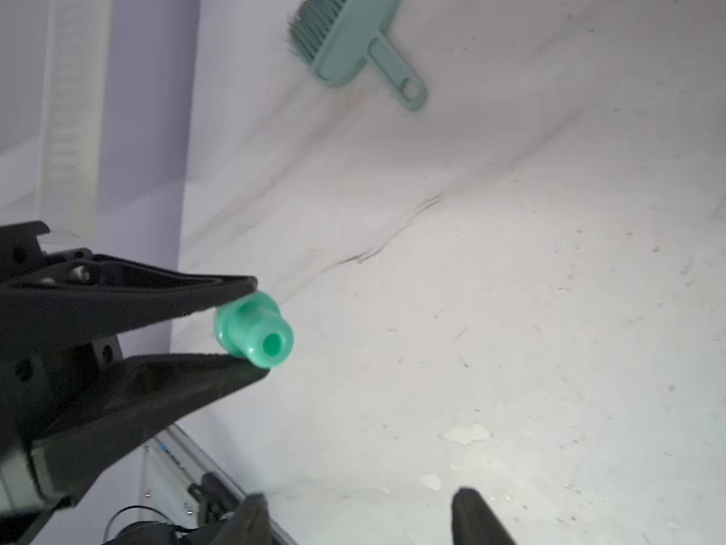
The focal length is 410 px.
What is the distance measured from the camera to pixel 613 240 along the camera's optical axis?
0.23 meters

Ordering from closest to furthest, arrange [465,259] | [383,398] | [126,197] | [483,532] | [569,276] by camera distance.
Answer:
[483,532]
[569,276]
[465,259]
[383,398]
[126,197]

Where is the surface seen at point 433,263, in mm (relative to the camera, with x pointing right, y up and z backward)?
(52, 6, -307)

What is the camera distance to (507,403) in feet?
0.86

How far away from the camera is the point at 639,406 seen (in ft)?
0.71

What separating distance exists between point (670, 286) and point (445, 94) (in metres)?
0.19

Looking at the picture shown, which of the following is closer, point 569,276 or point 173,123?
point 569,276

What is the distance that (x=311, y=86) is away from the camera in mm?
415

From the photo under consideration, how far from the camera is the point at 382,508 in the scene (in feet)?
1.08

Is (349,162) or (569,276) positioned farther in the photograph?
(349,162)

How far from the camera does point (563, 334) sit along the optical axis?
0.797 feet

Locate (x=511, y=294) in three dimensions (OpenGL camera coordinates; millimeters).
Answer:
(95, -13, -265)

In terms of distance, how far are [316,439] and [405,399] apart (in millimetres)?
118

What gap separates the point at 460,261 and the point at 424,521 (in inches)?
7.11

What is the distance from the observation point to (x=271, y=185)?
457 mm

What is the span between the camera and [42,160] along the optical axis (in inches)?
15.57

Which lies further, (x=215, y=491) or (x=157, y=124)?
(x=157, y=124)

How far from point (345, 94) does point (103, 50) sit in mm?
283

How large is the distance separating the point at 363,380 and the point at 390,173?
16.3 cm

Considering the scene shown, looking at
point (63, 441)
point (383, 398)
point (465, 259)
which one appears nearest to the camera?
point (63, 441)

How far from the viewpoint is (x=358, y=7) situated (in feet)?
1.19

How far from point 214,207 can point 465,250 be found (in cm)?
37.7

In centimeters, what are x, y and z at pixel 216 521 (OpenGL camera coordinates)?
(-16.2, -25.5, -44.4)
